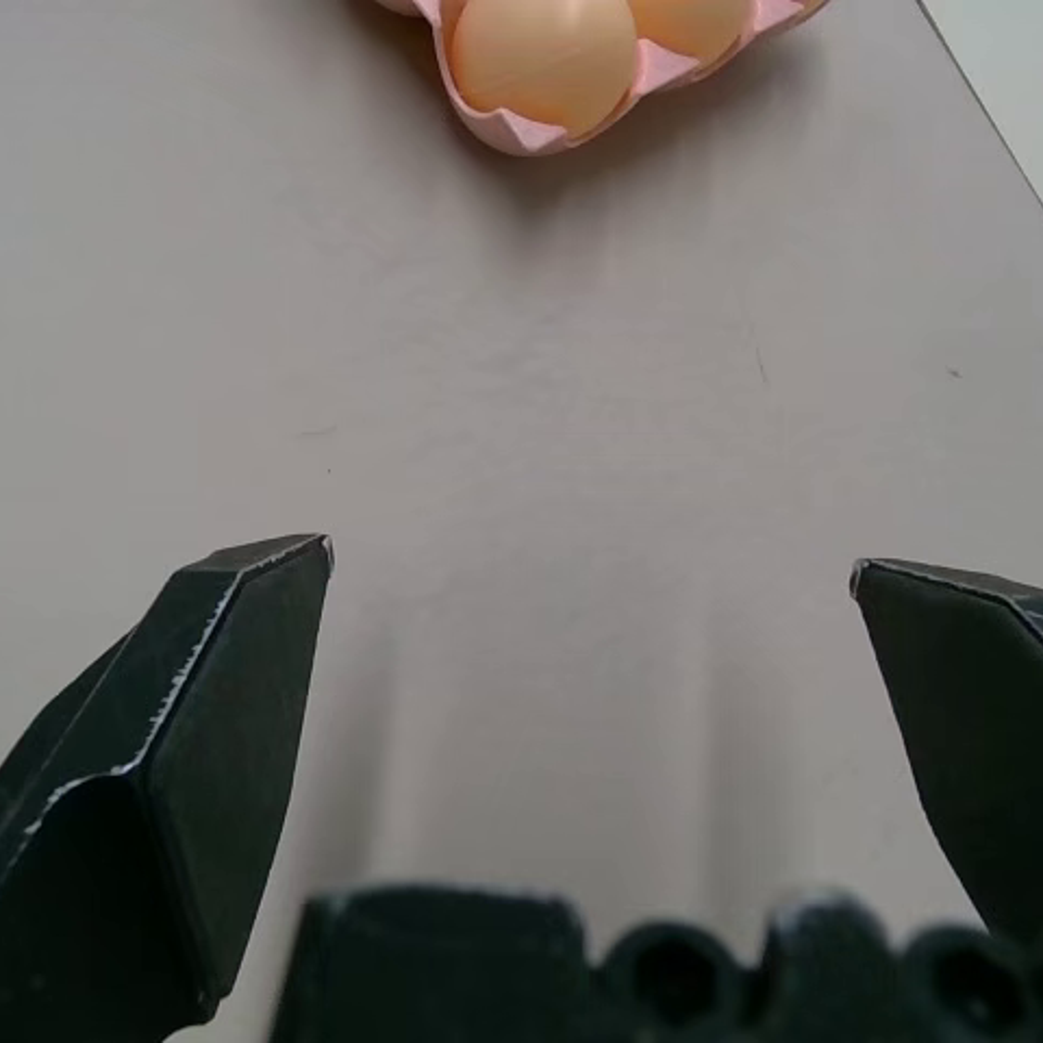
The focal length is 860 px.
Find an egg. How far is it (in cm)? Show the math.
Position in the image: (542, 59)
Edge pixels: (450, 68), (633, 68)
Span in the image = 633 − 450 = 183 px
Actual span ≈ 4.1 cm
Distance = focal length × actual span ÷ span in the image = 860 × 4.1 ÷ 183 = 19.3 cm
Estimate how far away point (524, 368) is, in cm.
19.7
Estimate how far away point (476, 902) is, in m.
0.053
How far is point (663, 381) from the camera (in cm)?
20.2
